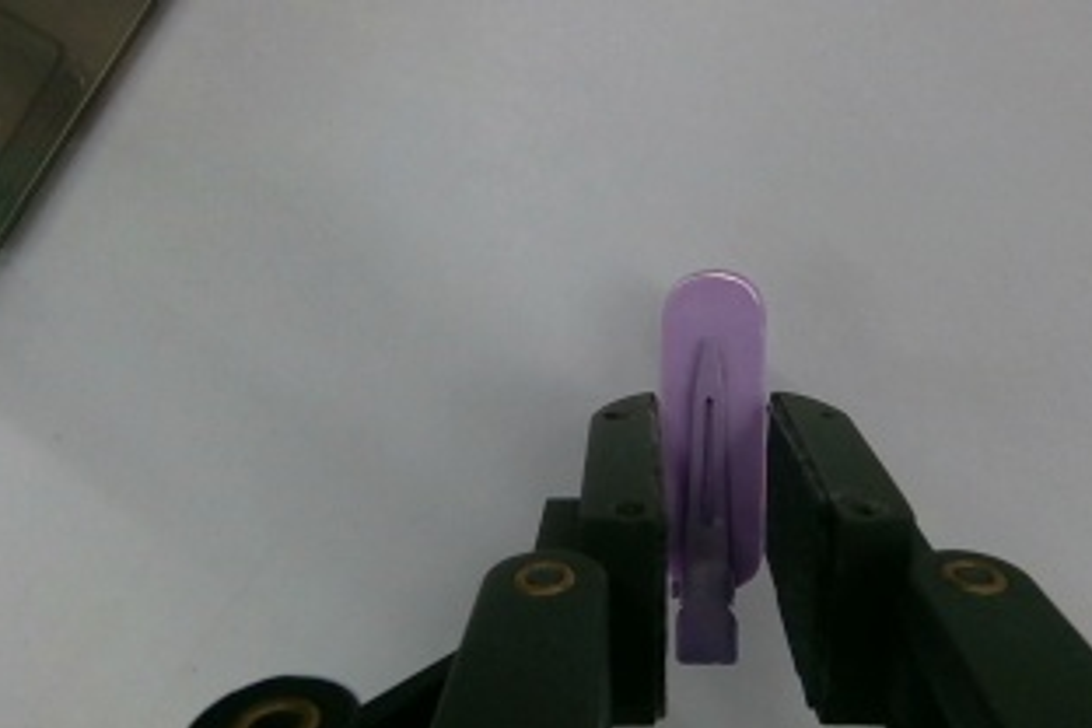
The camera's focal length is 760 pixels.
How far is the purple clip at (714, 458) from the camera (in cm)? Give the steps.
Physical size: about 4.5 cm
Opposite edges: (714, 274), (714, 663)
Size in pixels = 663 - 274 = 389 px
Depth = focal length * physical size / size in pixels = 760 * 4.5 / 389 = 8.8 cm
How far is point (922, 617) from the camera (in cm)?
6.8
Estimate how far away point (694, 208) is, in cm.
13.2
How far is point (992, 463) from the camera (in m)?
0.130
